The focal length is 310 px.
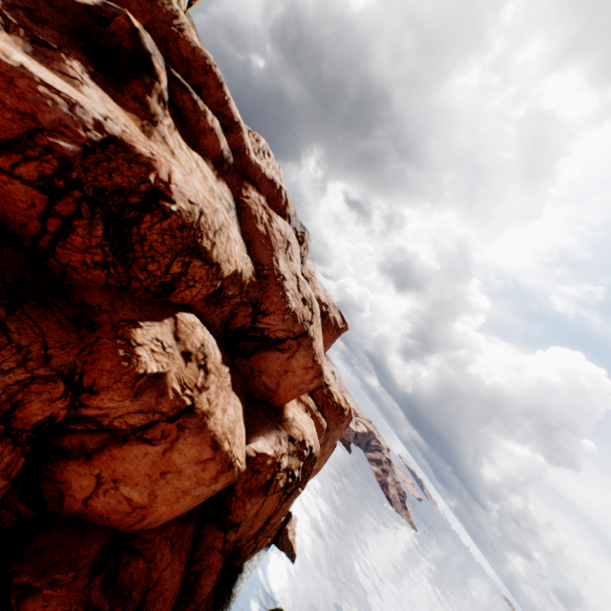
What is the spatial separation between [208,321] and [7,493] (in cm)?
1555

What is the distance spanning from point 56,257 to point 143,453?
1355 cm

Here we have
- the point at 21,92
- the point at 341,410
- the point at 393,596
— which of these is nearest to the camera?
the point at 21,92

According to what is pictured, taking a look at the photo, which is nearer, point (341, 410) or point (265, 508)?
point (265, 508)

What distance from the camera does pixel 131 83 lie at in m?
22.1

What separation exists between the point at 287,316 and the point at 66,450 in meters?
20.0

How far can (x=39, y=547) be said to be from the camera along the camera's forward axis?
18.5m

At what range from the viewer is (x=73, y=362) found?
55.6 ft

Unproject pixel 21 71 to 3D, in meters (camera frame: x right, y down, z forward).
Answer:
(-13.49, -11.14, 14.52)

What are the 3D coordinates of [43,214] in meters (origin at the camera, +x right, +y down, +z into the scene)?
(-13.83, -4.81, 16.12)

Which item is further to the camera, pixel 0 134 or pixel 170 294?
pixel 170 294

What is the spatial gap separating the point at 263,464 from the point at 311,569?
33.5 metres

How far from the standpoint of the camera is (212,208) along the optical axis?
871 inches

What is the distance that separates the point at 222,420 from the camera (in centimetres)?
2353

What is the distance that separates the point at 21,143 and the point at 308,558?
62013mm

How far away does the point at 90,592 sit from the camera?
18719 mm

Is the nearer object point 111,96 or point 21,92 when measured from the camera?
point 21,92

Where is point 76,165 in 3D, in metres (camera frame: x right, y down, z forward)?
(-12.21, -7.47, 16.31)

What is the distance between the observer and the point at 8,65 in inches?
557

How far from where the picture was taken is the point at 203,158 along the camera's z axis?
2819 centimetres

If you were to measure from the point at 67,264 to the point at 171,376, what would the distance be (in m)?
8.79

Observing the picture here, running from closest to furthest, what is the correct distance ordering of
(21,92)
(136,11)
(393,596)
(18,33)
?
1. (21,92)
2. (18,33)
3. (136,11)
4. (393,596)

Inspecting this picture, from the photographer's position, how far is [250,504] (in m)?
28.9
